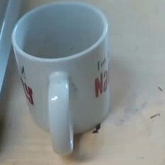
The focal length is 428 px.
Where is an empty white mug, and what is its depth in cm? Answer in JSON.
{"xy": [62, 62], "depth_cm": 33.6}
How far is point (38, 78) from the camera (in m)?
0.355
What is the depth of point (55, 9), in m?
0.385
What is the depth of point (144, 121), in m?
0.402
